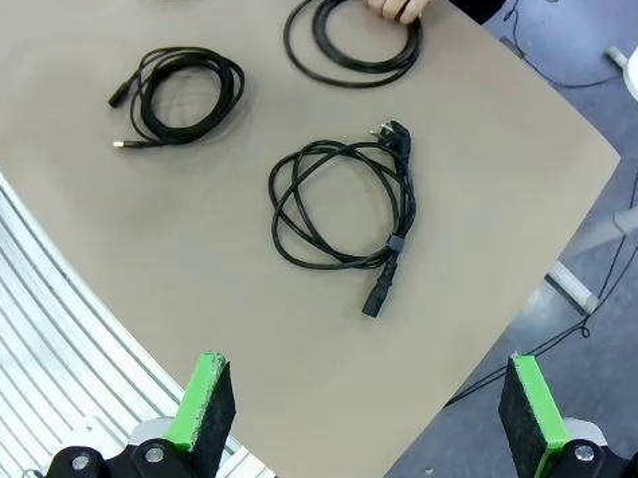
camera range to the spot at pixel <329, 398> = 49.5 cm
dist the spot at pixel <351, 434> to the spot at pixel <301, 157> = 30.8 cm
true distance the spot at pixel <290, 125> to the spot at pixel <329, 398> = 31.1 cm
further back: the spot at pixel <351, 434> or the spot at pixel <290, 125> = the spot at pixel <290, 125>
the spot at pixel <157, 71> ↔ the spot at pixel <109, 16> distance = 14.5 cm
